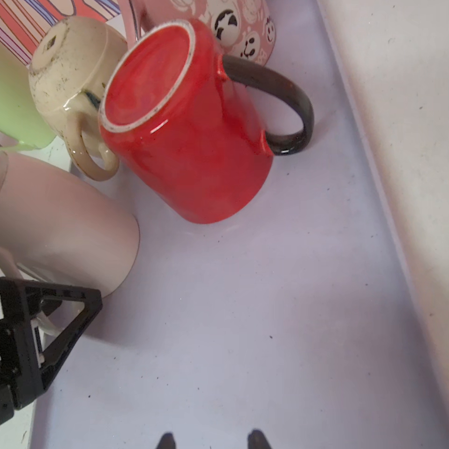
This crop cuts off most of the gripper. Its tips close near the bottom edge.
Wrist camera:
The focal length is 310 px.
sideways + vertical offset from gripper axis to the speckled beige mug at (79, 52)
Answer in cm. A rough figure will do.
10 cm left / 12 cm up
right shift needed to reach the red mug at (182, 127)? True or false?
False
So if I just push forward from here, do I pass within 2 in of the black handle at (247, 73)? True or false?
False
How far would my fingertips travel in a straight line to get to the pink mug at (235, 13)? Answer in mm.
~245 mm
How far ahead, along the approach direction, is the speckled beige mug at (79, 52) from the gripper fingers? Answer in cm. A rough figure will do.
~23 cm
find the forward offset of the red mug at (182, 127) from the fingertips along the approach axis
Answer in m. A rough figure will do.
~0.11 m
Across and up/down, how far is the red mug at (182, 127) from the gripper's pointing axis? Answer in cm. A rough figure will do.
1 cm left / 8 cm up
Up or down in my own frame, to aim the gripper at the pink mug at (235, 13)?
Up
